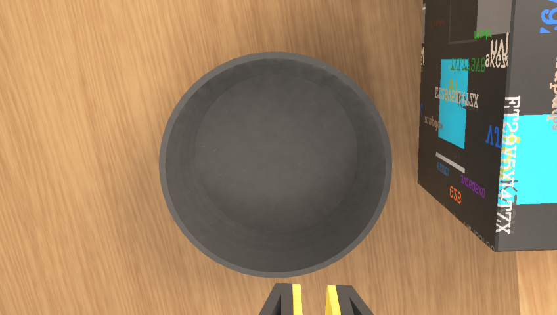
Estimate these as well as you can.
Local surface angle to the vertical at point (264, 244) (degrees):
20°
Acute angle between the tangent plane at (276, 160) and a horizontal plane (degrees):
0°
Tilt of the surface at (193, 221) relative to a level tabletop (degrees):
82°
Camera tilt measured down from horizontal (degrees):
78°
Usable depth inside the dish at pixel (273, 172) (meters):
0.033 m
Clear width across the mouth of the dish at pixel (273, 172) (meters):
0.103 m
